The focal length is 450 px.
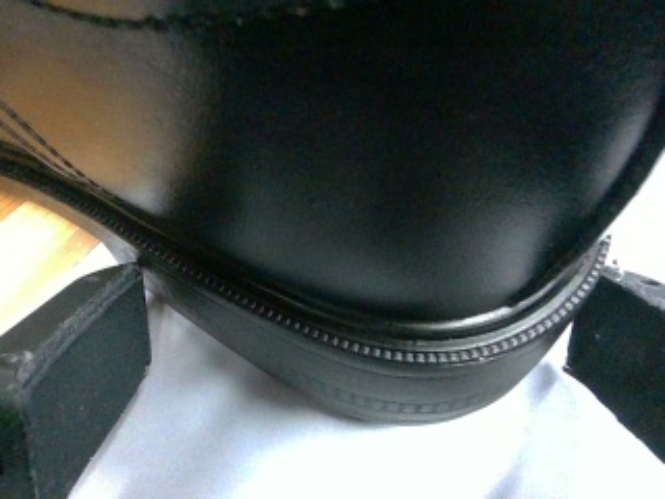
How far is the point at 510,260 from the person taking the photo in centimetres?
6.3

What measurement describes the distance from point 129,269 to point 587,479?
0.10m

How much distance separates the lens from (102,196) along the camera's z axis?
85 millimetres

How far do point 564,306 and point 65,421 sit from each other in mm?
79

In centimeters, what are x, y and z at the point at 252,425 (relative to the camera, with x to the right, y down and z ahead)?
(-1.9, 4.1, 10.4)

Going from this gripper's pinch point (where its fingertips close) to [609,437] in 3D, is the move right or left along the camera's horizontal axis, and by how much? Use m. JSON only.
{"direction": "right", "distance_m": 0.050}

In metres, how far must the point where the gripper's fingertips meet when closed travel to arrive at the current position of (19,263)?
0.09

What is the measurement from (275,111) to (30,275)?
0.10 m

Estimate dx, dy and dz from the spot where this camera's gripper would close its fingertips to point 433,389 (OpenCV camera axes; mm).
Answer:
(11, 16, -38)

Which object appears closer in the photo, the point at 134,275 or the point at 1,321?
the point at 134,275

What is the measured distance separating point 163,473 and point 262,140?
80 mm

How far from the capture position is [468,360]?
7.0 centimetres

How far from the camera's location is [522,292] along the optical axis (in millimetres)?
70

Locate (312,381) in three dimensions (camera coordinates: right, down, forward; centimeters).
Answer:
(-0.4, 2.4, 8.2)

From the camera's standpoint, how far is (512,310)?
72mm

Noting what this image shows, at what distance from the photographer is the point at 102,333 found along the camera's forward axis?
0.07 metres

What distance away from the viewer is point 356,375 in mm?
75

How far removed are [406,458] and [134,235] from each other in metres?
0.07

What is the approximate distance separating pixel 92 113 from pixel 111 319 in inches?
1.30

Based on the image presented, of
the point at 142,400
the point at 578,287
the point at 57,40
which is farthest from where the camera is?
the point at 142,400

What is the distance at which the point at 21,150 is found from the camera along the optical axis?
89 millimetres

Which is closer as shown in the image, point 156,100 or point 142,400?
point 156,100

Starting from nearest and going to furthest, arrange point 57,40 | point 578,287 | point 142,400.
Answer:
point 57,40
point 578,287
point 142,400

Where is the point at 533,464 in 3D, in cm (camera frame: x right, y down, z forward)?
(4.4, 4.7, 10.0)

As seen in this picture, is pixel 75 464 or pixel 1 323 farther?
pixel 1 323

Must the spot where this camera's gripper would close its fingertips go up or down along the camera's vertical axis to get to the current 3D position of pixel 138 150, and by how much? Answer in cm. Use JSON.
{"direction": "up", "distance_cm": 2.4}

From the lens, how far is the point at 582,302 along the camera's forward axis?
0.08 m
